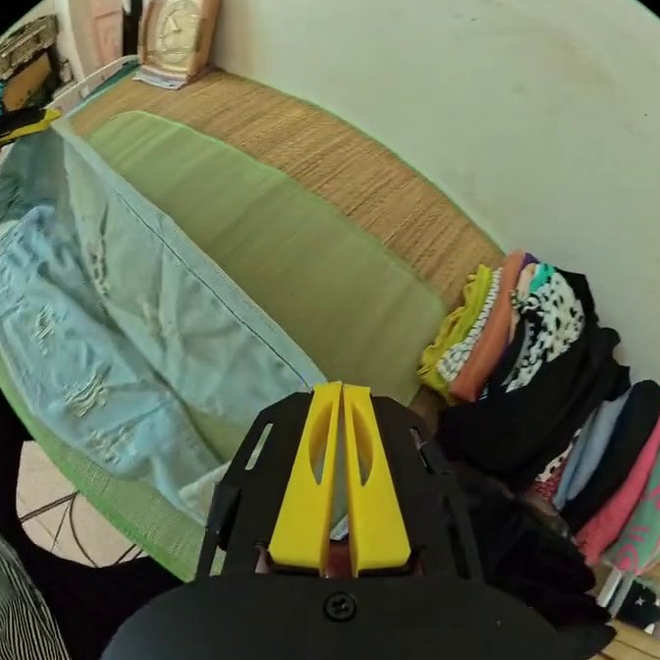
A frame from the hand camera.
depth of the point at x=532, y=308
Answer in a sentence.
The point at x=532, y=308 sits 367 mm from the camera.
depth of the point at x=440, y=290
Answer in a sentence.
The point at x=440, y=290 sits 539 mm from the camera.
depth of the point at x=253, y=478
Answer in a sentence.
The point at x=253, y=478 sits 69 mm from the camera.
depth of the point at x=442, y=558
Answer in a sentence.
The point at x=442, y=558 sits 46 mm from the camera.
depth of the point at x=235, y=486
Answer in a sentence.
The point at x=235, y=486 sits 66 mm from the camera.
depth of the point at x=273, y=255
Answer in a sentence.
The point at x=273, y=255 sits 480 mm from the camera.
